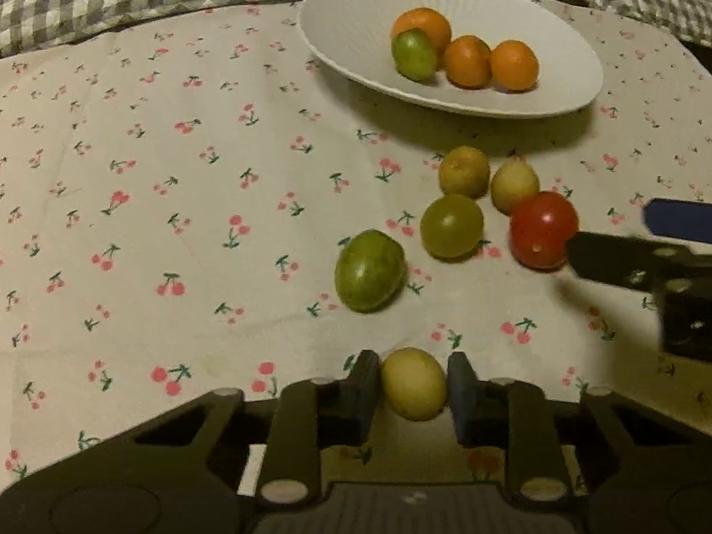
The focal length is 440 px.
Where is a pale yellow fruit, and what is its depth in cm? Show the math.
Position in the image: (413, 383)
Endpoints: (411, 347), (417, 422)
Apparent size = sqrt((417 - 411)^2 + (422 - 347)^2) = 75 px
Actual size ≈ 2.6 cm
Depth = focal length * actual size / apparent size = 440 * 2.6 / 75 = 15.3 cm
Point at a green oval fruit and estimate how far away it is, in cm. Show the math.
Position in the image: (371, 270)
Endpoints: (344, 305), (395, 240)
Apparent size = sqrt((395 - 344)^2 + (305 - 240)^2) = 83 px
Actual size ≈ 3.4 cm
Depth = focal length * actual size / apparent size = 440 * 3.4 / 83 = 18.0 cm
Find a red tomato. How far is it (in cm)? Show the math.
Position in the image: (544, 229)
Endpoints: (544, 191), (544, 271)
Apparent size = 271 - 191 = 80 px
Actual size ≈ 3.8 cm
Depth = focal length * actual size / apparent size = 440 * 3.8 / 80 = 20.9 cm
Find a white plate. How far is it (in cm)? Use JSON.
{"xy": [348, 18], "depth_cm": 28.2}
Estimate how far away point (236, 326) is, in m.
0.173
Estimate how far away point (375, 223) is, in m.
0.214
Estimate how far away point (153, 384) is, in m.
0.152
